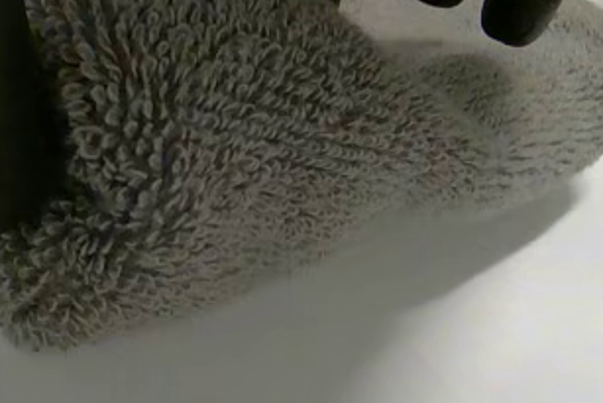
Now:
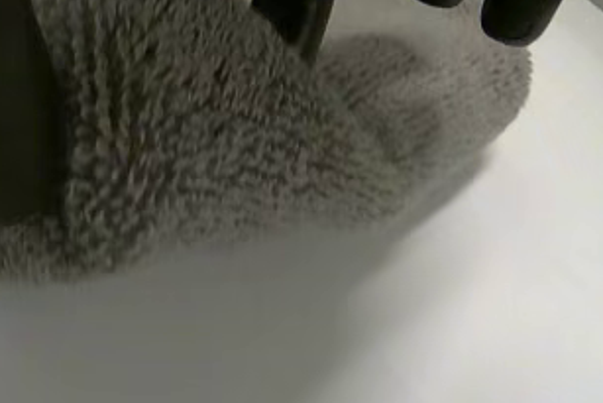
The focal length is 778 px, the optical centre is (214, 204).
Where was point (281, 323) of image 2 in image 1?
[357, 382]
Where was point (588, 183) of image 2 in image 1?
out of view
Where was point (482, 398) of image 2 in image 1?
out of view
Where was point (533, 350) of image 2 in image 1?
out of view
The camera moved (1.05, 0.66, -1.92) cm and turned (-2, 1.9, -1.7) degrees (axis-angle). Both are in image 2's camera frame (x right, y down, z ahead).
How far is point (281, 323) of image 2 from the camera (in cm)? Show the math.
Same point in image 1: (357, 382)
Lens distortion: small
Without the rotation = (357, 382) rotated by (2, -1.9, 1.7) degrees = (325, 356)
Shift in x = 325 - 281 = 44 px
Pixels from centre = 325 - 214 = 111 px
Depth = (focal length * move right - pixels from centre * move ahead) / shift = (778 * 1.05 - 111 * (-1.92)) / 44 = (816.9 - (-213.12)) / 44 = 1030.02 / 44 = 23.4 cm
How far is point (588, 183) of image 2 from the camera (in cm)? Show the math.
Same point in image 1: out of view, so can't triangulate
Depth by eye ≈ 36.6 cm
